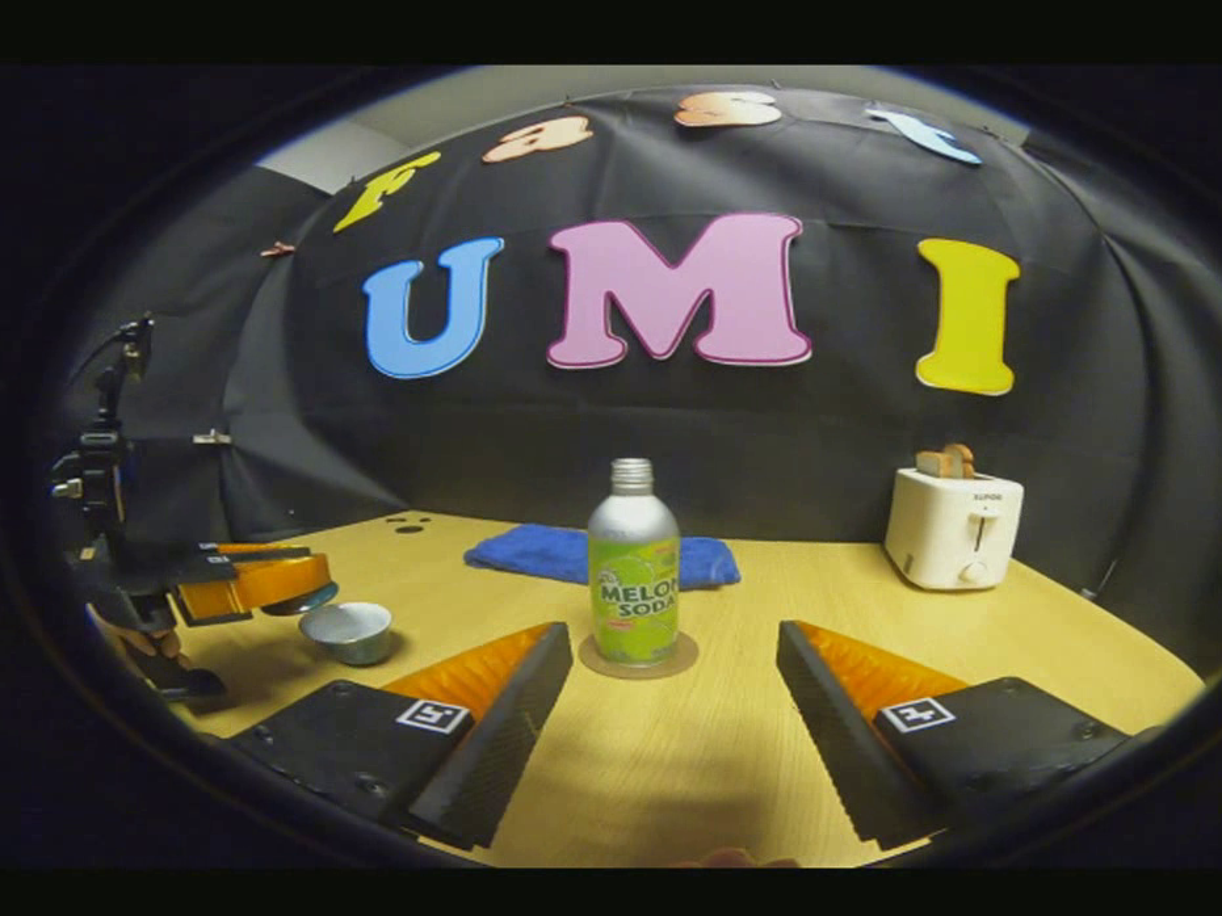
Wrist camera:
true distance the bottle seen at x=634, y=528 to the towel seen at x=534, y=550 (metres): 0.326
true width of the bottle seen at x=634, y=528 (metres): 0.063
